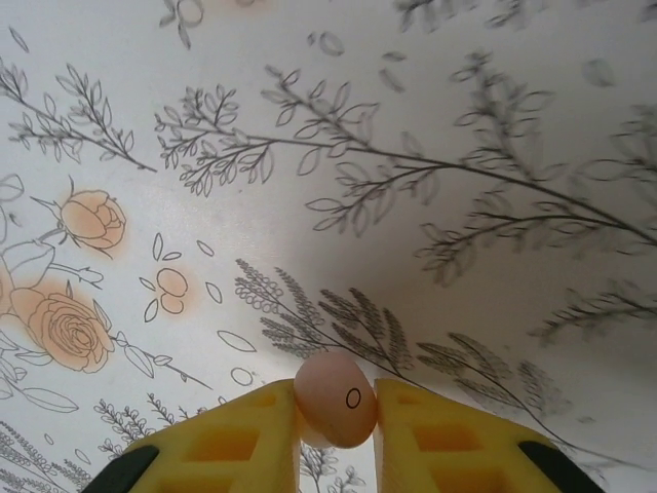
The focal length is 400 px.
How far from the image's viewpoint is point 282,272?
0.099 m

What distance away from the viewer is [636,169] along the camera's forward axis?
0.077 meters

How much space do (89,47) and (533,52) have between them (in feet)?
0.308

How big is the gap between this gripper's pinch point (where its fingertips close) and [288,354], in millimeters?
19

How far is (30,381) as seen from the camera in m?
0.130

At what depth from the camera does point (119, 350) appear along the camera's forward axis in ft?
0.386

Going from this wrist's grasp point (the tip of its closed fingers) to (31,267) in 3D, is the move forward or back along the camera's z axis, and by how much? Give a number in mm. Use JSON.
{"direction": "forward", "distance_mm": 21}

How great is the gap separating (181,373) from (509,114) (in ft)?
0.352

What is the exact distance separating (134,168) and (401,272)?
0.069 m

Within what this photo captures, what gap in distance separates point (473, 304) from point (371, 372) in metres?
0.032

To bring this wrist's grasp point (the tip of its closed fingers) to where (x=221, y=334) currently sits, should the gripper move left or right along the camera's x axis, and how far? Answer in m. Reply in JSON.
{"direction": "left", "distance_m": 0.031}

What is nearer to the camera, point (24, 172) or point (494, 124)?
point (494, 124)

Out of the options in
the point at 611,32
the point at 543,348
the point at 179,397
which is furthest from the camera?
the point at 179,397

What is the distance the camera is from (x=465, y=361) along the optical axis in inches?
3.81

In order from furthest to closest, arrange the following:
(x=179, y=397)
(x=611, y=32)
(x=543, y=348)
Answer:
(x=179, y=397) > (x=543, y=348) > (x=611, y=32)

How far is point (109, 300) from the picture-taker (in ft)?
0.368

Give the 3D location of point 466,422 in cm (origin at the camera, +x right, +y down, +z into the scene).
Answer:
(2.4, 3.1, 7.0)

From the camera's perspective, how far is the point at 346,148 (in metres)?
0.086

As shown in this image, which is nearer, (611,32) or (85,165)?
(611,32)

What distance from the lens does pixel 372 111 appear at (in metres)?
0.083

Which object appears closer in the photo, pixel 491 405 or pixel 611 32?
pixel 611 32

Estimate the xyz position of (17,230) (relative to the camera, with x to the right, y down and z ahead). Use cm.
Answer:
(-8.7, -0.4, 11.0)

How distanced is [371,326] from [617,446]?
0.066 meters

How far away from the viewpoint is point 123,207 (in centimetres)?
10.1

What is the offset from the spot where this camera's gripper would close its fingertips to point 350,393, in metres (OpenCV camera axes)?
(0.003, -0.005, -0.010)

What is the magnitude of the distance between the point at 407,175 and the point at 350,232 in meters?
0.018

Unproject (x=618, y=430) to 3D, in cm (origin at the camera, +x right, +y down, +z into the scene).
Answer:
(6.9, 4.4, 9.5)
